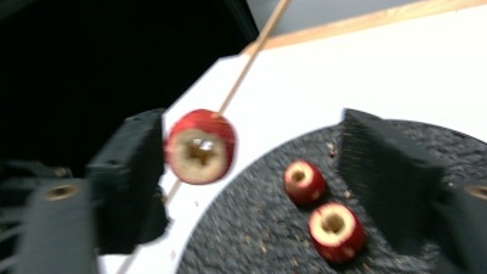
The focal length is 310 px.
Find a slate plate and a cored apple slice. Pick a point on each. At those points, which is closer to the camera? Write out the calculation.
Slate plate: at (249, 248), depth ≈ 21.3 cm
Cored apple slice: at (202, 138), depth ≈ 12.4 cm
Depths: 12.4 < 21.3
Closer: cored apple slice
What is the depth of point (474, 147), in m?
0.169
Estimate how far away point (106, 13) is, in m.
1.305
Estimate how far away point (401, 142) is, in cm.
7.6
